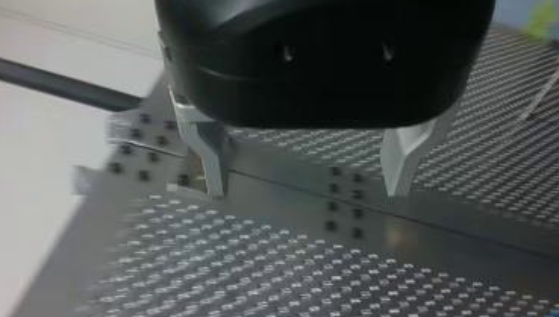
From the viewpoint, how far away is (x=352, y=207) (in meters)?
0.536

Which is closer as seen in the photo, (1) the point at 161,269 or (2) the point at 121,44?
(1) the point at 161,269

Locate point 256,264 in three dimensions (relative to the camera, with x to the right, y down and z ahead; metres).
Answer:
(-0.022, 0.103, 0.445)

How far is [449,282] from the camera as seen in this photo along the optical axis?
1.617ft

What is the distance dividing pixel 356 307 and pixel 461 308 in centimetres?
11.7

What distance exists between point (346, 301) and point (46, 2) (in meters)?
1.703

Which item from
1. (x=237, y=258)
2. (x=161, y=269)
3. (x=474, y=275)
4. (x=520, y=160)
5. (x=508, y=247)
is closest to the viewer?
(x=161, y=269)

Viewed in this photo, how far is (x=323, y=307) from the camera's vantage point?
43.1 centimetres

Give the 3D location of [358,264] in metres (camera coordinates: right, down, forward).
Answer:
(0.082, 0.110, 0.478)

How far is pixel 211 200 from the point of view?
1.598 feet

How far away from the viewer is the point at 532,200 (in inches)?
25.03

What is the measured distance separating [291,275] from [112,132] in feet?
0.895

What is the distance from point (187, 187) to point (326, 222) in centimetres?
15.7

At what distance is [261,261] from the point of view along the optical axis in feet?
1.473

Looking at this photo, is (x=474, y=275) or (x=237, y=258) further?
(x=474, y=275)

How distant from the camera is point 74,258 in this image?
1.313ft

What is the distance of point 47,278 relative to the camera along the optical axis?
38.1 cm

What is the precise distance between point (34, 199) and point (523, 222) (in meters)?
0.579

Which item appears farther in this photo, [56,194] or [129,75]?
[129,75]

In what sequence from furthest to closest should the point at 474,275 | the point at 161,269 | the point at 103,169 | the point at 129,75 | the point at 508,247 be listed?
the point at 129,75, the point at 508,247, the point at 474,275, the point at 103,169, the point at 161,269

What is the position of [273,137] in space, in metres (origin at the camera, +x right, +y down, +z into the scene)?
(-0.008, -0.027, 0.590)

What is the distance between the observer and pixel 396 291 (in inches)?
18.33

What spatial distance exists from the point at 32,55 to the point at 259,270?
5.053 feet
